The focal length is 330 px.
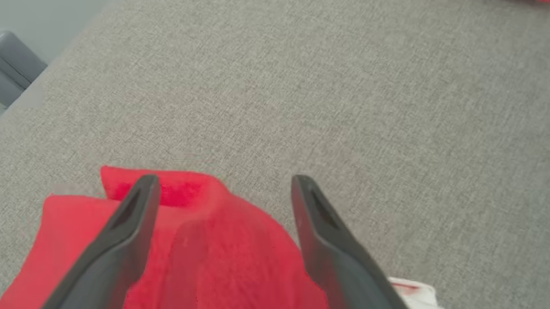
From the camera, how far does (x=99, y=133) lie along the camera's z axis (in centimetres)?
21.4

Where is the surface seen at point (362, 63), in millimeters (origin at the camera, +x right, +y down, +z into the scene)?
(55, -59, 230)

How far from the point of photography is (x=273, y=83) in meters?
0.224

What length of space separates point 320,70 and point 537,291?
0.166 m

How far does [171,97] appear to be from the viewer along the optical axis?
0.223 meters

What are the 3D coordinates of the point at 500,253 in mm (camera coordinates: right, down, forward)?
(114, 51, 184)

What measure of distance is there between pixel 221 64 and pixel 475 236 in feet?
0.598

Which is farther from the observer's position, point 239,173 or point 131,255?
point 239,173

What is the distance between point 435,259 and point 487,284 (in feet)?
0.087

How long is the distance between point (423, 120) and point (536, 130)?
2.47 inches

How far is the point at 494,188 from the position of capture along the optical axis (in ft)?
0.648

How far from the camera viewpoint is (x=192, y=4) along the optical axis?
0.857 feet

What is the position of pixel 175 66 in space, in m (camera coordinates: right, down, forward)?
(-0.072, -0.064, 0.235)

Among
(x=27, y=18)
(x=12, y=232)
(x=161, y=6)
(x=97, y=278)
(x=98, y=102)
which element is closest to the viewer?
(x=97, y=278)

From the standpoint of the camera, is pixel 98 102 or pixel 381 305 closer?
pixel 381 305

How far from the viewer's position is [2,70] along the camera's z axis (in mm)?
437

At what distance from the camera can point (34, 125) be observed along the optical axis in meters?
0.221

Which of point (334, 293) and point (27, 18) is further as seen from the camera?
point (27, 18)

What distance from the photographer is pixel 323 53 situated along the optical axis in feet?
0.765

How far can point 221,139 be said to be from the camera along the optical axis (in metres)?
0.207

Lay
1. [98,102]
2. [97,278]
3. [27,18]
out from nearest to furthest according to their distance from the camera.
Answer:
[97,278], [98,102], [27,18]

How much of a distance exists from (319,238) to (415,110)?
0.505ft

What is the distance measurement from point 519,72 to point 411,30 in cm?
6.9
